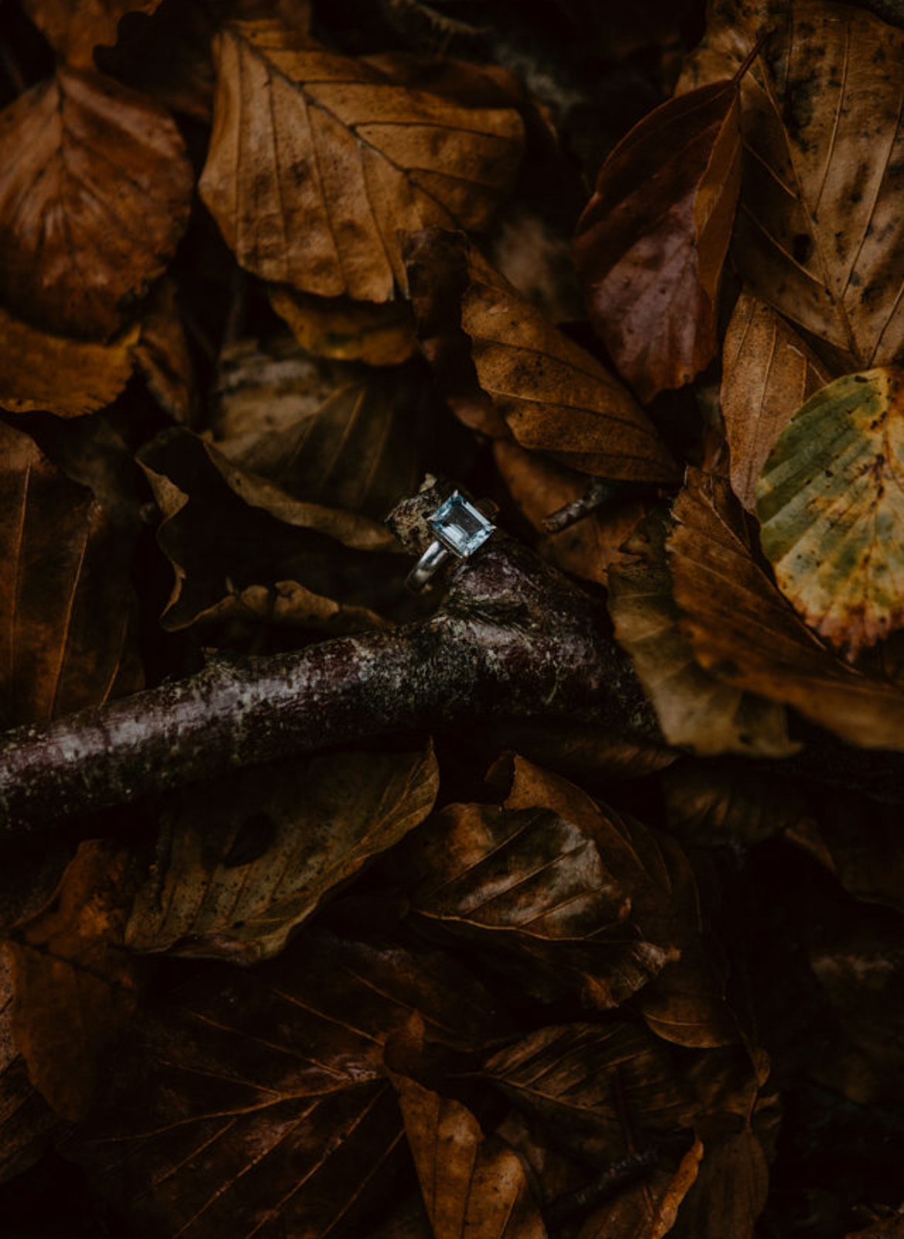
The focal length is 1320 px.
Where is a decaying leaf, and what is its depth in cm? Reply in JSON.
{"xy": [342, 164], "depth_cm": 23.6}
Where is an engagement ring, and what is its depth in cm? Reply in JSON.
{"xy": [453, 534], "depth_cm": 22.4}
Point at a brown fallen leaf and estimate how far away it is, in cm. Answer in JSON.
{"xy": [663, 238], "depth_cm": 22.9}
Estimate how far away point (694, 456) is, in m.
0.24
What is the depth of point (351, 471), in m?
0.25
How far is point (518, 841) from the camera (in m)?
0.22
